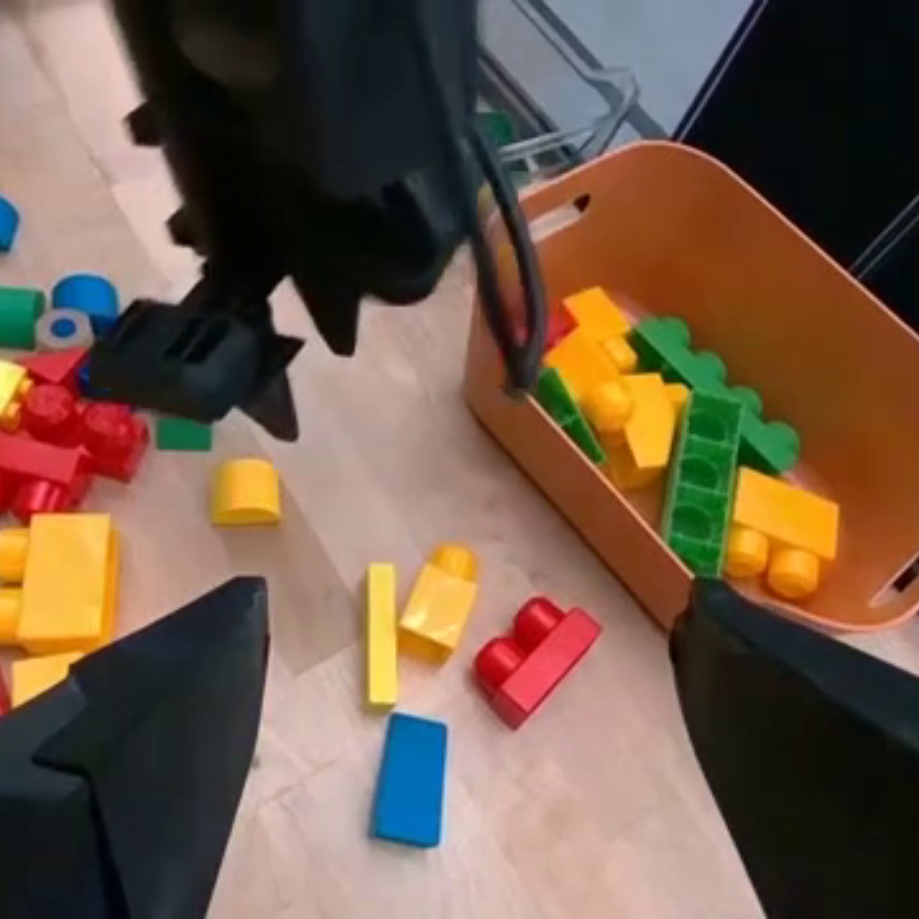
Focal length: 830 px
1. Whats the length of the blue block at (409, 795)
0.056 m
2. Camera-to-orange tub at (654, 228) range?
0.509 m
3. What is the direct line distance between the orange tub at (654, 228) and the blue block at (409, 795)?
0.359 m
